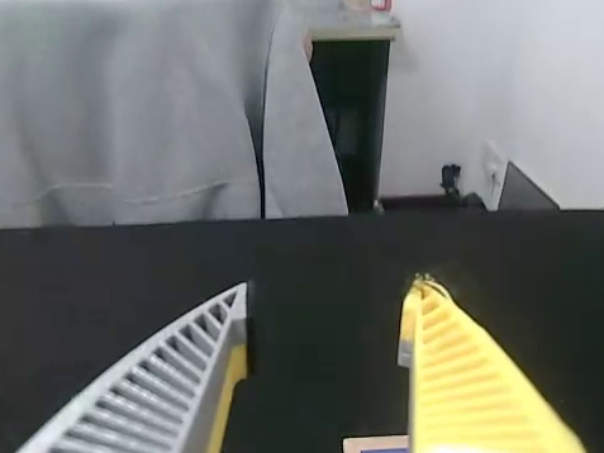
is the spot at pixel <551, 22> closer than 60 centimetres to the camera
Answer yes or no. No.
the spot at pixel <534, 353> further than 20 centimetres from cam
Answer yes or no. Yes.
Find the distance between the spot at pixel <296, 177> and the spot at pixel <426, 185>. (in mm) About 1392 millimetres.
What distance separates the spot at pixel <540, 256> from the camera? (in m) About 0.580 metres.
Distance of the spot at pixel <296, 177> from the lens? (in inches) About 29.6 inches.
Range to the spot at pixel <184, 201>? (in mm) About 730 millimetres.
